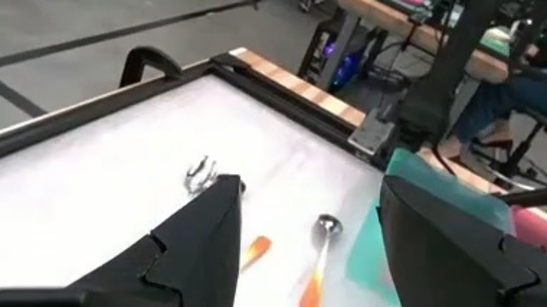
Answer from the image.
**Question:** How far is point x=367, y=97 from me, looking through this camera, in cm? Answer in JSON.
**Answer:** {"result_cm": 285.7}

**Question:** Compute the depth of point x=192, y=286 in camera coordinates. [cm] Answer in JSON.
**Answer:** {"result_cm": 6.5}

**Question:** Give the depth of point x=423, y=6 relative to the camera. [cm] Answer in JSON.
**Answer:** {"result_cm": 217.7}

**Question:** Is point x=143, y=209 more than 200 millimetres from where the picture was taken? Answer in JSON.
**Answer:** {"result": true}

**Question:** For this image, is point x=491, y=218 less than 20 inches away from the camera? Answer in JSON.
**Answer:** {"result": false}

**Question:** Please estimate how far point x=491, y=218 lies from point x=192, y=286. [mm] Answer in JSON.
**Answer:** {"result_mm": 715}

